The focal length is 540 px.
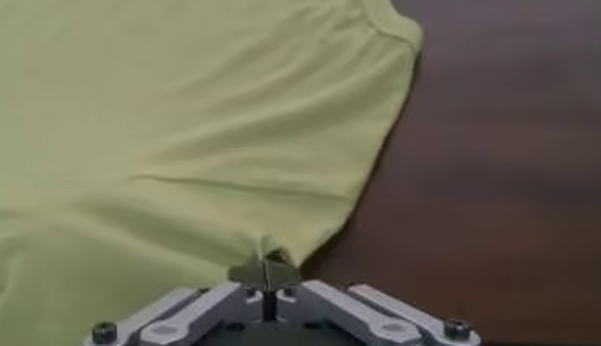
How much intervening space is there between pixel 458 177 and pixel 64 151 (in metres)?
0.247

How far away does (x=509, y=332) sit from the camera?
0.827 ft

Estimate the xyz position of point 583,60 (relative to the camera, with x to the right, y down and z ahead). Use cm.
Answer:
(16.7, -6.7, 33.4)

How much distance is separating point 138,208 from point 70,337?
74 millimetres

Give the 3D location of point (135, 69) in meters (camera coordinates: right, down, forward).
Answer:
(-0.122, -0.077, 0.383)

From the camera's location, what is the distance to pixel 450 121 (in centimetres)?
32.3

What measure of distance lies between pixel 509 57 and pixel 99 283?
27.6cm

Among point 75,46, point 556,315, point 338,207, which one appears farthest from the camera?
point 75,46

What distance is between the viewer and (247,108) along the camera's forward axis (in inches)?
13.48

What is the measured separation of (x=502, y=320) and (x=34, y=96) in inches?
13.44

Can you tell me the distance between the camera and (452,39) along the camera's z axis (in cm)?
36.0

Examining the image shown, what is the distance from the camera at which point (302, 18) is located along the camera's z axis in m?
0.386

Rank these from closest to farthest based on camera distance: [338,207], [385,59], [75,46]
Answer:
[338,207] < [385,59] < [75,46]

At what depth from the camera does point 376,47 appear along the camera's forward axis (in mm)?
362

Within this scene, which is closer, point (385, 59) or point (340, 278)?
point (340, 278)

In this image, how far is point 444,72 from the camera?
345 millimetres

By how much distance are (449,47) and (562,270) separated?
0.157 meters

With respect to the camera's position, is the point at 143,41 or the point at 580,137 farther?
the point at 143,41

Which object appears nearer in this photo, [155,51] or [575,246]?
[575,246]

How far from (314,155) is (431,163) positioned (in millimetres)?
65

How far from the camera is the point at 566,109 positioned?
12.43 inches

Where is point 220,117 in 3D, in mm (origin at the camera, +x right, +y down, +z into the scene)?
(-52, -35, 339)

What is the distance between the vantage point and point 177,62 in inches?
14.97
